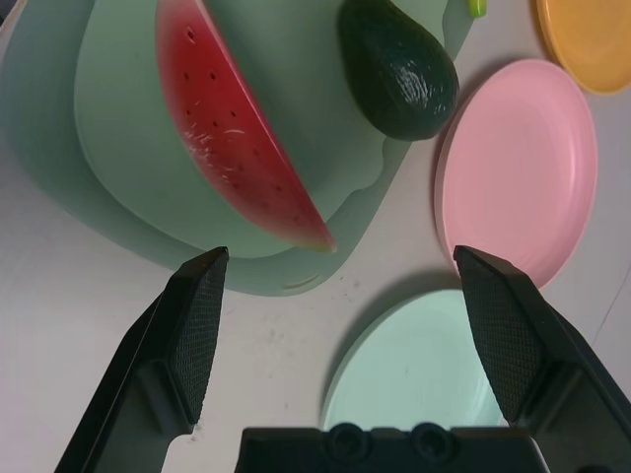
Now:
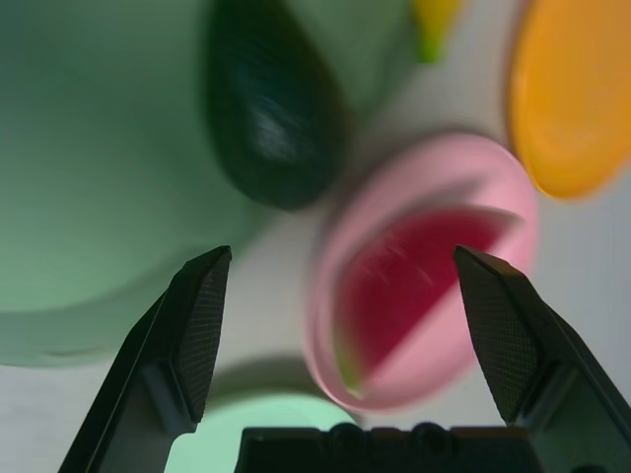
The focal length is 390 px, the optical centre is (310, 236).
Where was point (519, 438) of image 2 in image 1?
on the gripper
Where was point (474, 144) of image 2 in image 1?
[523, 69]
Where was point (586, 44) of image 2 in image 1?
out of view
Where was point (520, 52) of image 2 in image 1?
out of view
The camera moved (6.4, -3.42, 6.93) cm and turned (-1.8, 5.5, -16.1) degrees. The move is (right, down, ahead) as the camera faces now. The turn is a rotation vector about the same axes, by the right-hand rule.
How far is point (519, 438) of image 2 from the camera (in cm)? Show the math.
Match in image 1: it moves with the camera, so can't triangulate
Estimated depth ≈ 6.2 cm
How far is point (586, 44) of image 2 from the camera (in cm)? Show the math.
Match in image 1: out of view, so can't triangulate
Estimated depth ≈ 27.3 cm
